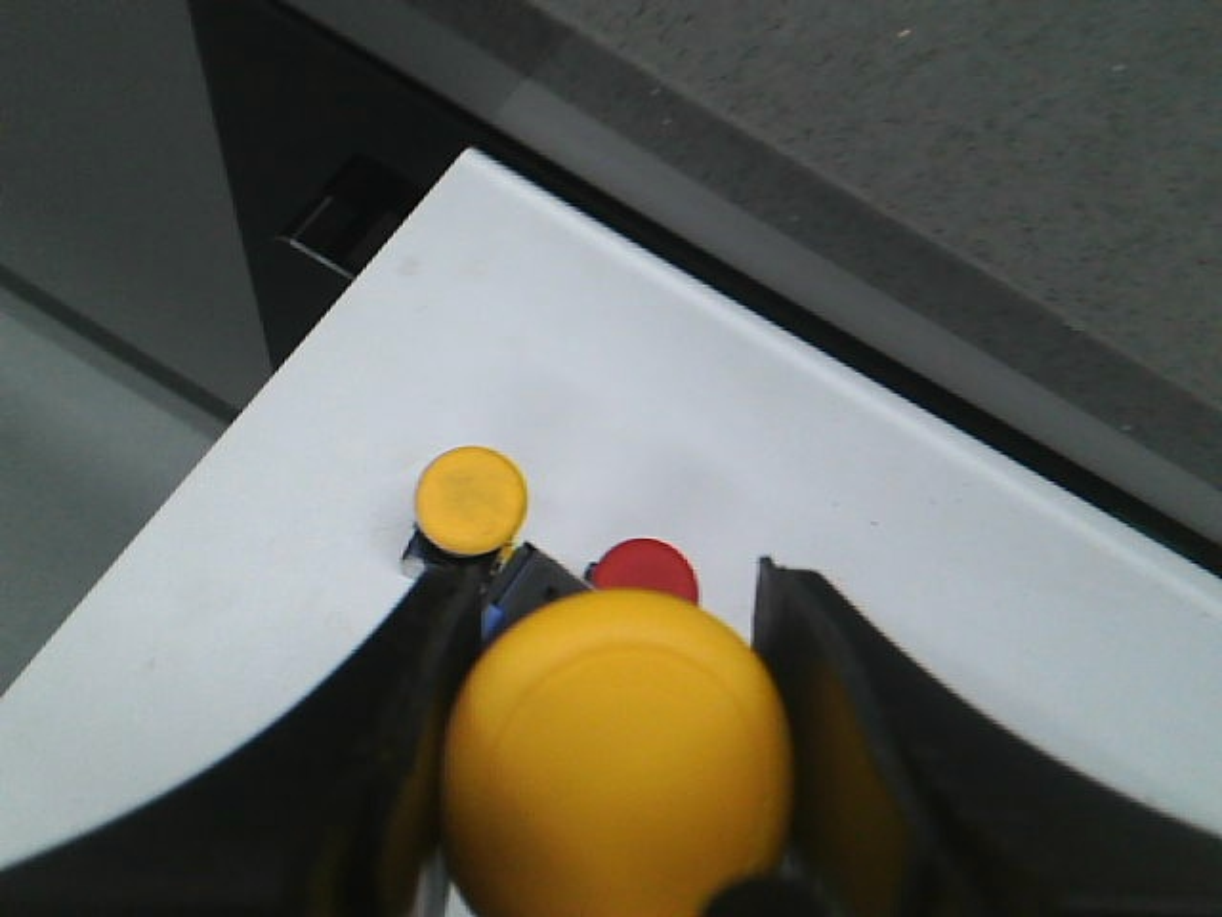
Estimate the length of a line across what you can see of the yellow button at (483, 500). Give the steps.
Actual size ≈ 3.7 cm
Opposite edges: (415, 500), (526, 500)
Size in pixels = 526 − 415 = 111 px
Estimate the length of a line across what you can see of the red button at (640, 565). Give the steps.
Actual size ≈ 3.2 cm
Opposite edges: (601, 559), (693, 574)
Size in pixels = √((693 − 601)² + (574 − 559)²) = 93 px
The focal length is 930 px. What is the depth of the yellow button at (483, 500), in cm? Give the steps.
Distance = focal length × actual size ÷ size in pixels = 930 × 3.7 ÷ 111 = 31.0 cm
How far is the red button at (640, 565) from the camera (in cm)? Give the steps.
Distance = focal length × actual size ÷ size in pixels = 930 × 3.2 ÷ 93 = 32.0 cm
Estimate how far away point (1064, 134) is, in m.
0.411
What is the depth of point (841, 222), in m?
0.385
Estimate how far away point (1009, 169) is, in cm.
39.6
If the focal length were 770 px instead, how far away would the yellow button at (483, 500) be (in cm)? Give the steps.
Distance = focal length × actual size ÷ size in pixels = 770 × 3.7 ÷ 111 = 25.7 cm
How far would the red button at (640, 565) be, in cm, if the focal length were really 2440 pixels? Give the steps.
Distance = focal length × actual size ÷ size in pixels = 2440 × 3.2 ÷ 93 = 84.0 cm
